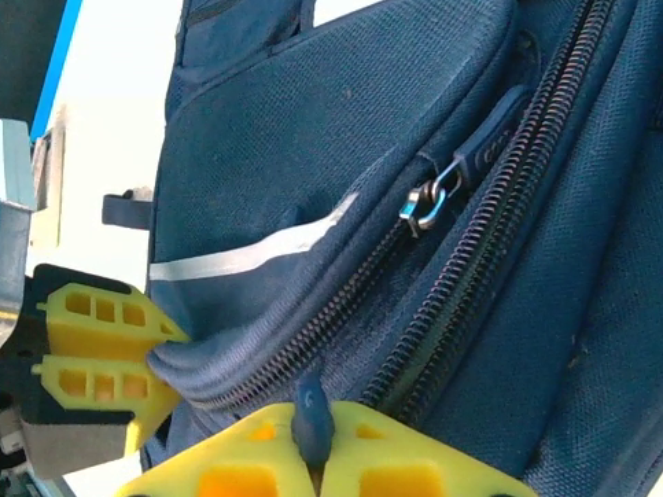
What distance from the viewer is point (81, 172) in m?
0.542

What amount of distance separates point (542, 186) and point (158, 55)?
442mm

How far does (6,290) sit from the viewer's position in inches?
5.36

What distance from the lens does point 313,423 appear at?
7.4cm

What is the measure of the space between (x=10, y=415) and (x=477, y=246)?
156mm

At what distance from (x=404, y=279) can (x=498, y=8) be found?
0.080 meters

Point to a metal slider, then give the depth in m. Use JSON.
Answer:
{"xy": [426, 202], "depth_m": 0.133}

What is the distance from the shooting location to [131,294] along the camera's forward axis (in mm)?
221

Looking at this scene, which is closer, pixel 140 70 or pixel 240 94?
pixel 240 94

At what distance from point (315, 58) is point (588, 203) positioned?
0.367ft

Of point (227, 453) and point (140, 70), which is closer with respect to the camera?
point (227, 453)

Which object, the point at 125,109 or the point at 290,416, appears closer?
the point at 290,416

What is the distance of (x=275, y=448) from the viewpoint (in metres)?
0.075

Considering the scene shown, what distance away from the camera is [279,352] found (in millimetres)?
135

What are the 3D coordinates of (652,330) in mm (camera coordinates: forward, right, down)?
(131, 77, 19)

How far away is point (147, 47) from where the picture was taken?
0.495m

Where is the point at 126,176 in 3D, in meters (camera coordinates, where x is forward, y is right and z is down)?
(0.478, -0.186, -0.065)

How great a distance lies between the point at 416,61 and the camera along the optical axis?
0.158 m
